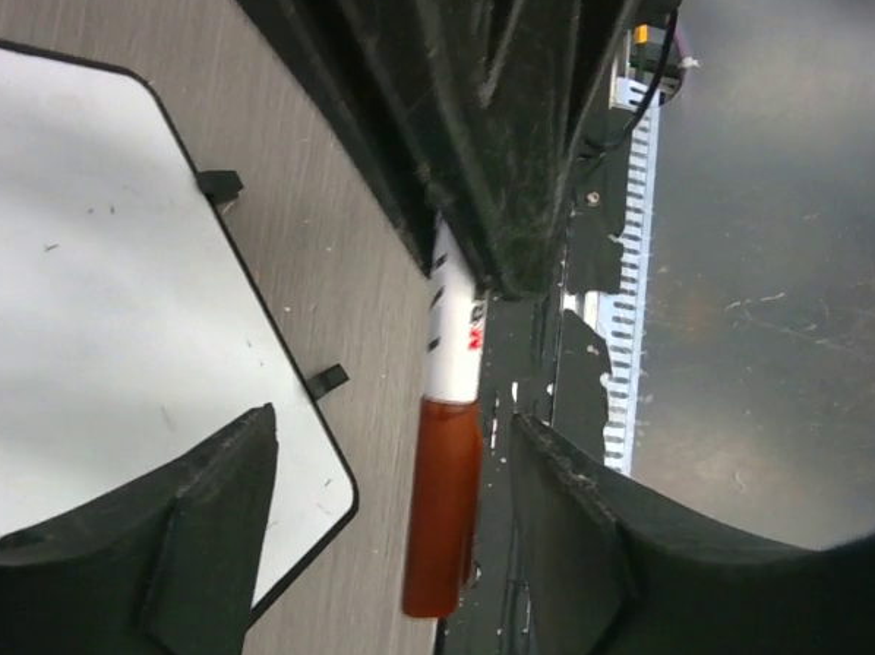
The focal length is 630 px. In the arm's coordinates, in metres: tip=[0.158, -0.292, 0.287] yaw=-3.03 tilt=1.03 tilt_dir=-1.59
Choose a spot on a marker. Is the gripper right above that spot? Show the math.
Marker: at (441, 505)
Where the gripper would land: (390, 423)
Gap right in the image: about 0.002 m
Gap up in the image: about -0.015 m
Image right, in the arm's axes = (cos(yaw), sin(yaw)) = (cos(-3.03), sin(-3.03)) = (-0.994, -0.111)
Image up, in the arm's axes = (-sin(yaw), cos(yaw)) = (0.111, -0.994)
Move = gap right * image right + gap up * image up = 0.002 * (-0.994, -0.111) + (-0.015) * (0.111, -0.994) = (-0.004, 0.015) m
Goal = tip + move = (0.158, -0.292) + (-0.004, 0.015) = (0.154, -0.277) m
Length of the move = sqrt((-0.004)^2 + 0.015^2) = 0.016 m
Lined up (within 0.02 m)? 0.016 < 0.02, so yes
